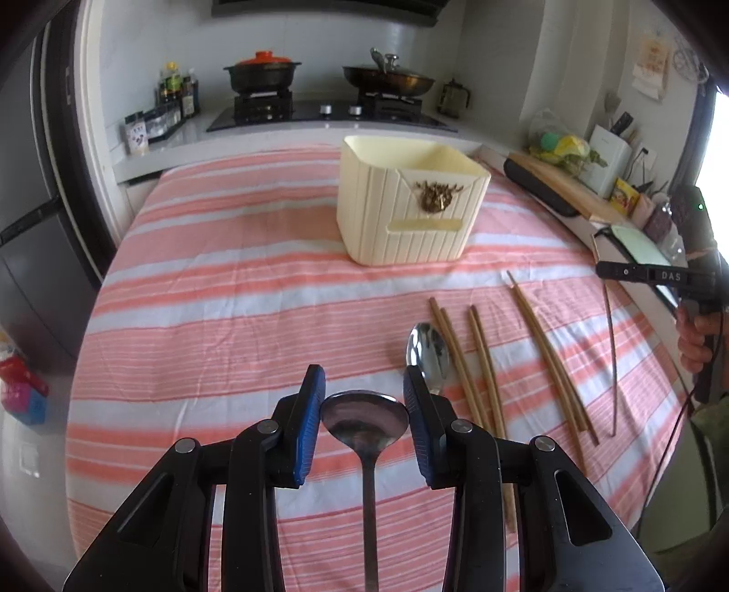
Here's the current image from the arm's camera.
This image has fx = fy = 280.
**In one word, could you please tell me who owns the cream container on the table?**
Unknown

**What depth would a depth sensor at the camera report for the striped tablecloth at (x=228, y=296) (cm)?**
As far as I can tell, the striped tablecloth at (x=228, y=296) is 27.7 cm from the camera.

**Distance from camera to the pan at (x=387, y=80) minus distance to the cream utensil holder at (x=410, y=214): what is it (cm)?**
The extra depth of the pan at (x=387, y=80) over the cream utensil holder at (x=410, y=214) is 37.3 cm.

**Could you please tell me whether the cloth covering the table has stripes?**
Yes, the cloth on the table has stripes.

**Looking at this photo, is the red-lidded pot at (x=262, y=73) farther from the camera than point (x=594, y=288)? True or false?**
True

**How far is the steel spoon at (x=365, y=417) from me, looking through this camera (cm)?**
The camera sees the steel spoon at (x=365, y=417) at a depth of 9.8 cm.

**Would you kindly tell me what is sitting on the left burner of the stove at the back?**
It is a dark cooking pot with an orange-red lid.

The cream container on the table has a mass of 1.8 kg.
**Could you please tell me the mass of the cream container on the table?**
It is 1.8 kg.

